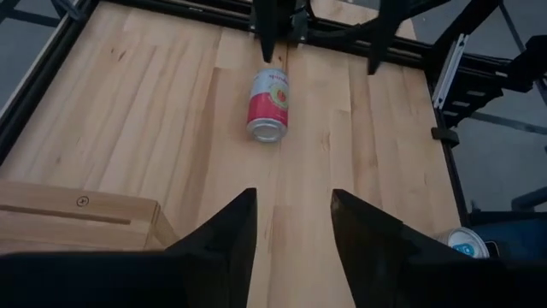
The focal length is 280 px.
The photo places the spot at [443, 263] at a depth of 4.8 centimeters.
From where the picture was taken, the spot at [498, 49] is about 240.6 centimeters away.
From the camera's viewpoint, the farther of the spot at [200, 108] and the spot at [242, 14] is the spot at [242, 14].
The range from the camera to the spot at [297, 278] is 38.7 centimeters.
The spot at [200, 108] lies at a distance from the spot at [532, 85] of about 79.4 centimeters.
The z-distance from the camera to the spot at [43, 56] is 44.0 centimeters.
The 3D distance between the spot at [43, 56] and the spot at [242, 14] comes to 36.9 centimeters.
The z-distance from the camera to the spot at [532, 85] is 67.6 centimeters.
